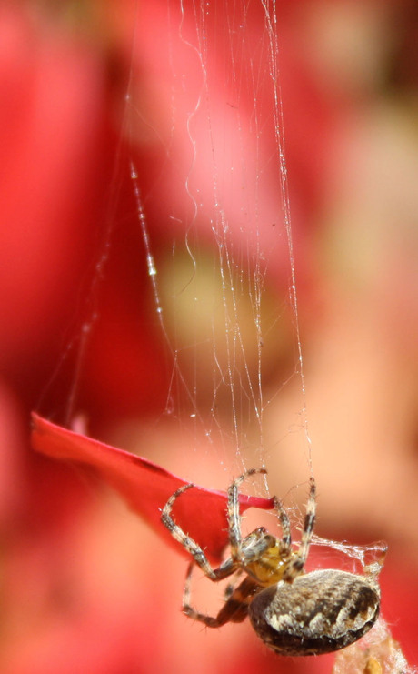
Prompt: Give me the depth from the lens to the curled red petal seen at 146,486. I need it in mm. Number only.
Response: 66

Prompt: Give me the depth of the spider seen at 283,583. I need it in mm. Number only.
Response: 73

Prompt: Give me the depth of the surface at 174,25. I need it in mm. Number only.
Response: 88

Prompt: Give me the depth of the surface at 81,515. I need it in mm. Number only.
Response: 85

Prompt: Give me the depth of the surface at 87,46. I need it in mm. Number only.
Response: 89

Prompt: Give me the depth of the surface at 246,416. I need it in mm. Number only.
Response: 92

